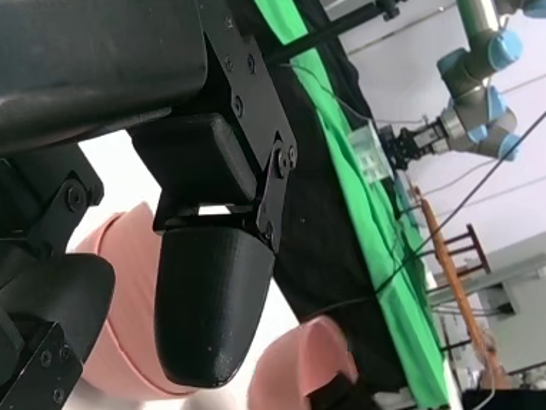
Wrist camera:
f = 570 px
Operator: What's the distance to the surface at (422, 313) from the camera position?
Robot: 1367 millimetres
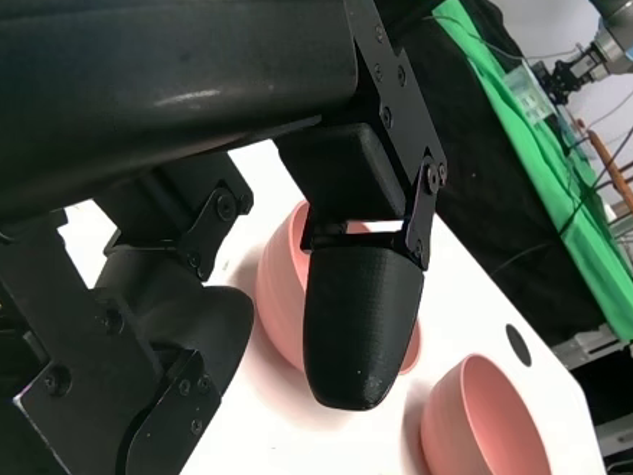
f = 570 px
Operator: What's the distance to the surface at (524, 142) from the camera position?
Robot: 1024 millimetres
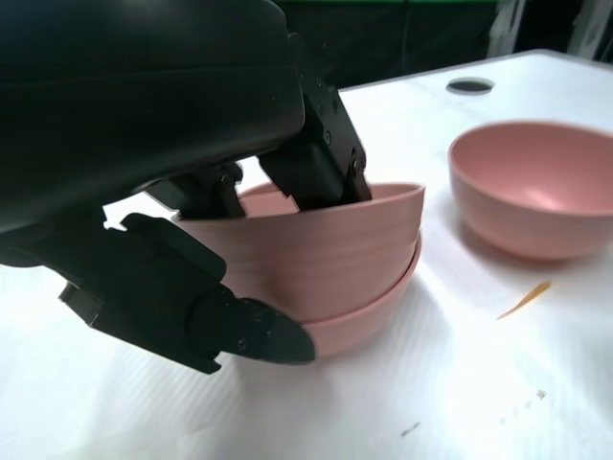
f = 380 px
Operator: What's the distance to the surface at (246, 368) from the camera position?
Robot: 203 millimetres
